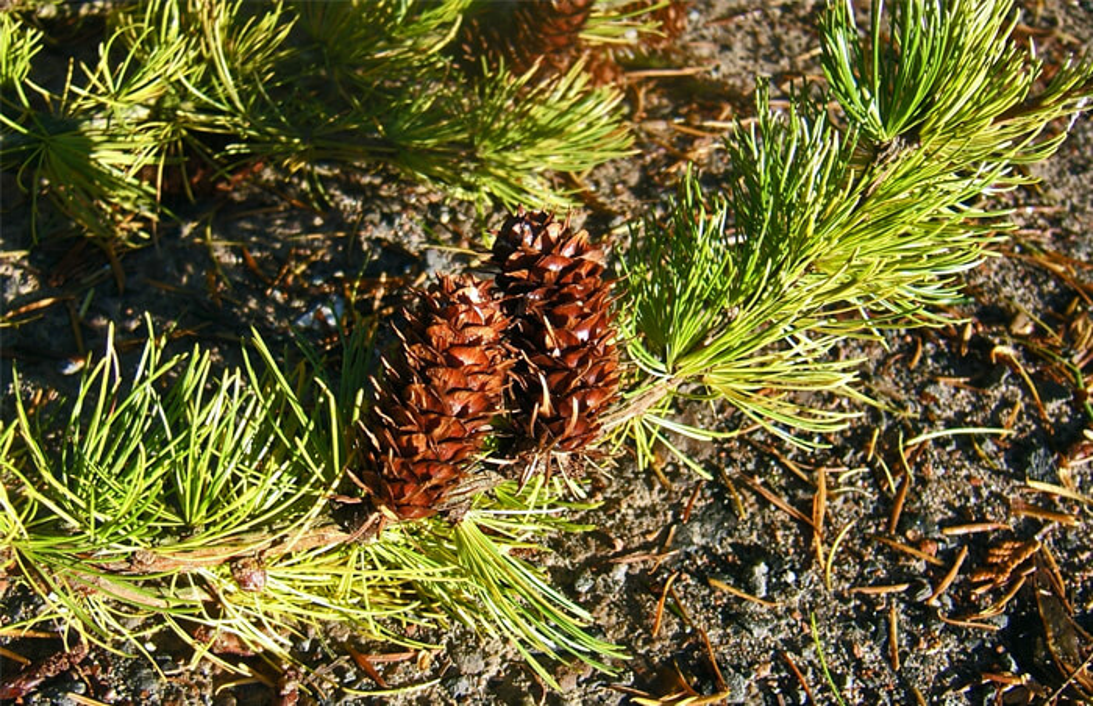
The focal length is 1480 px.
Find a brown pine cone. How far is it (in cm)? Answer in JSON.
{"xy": [556, 328], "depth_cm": 24.5}
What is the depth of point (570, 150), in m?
0.321
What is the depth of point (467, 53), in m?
0.355
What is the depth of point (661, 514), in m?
0.300
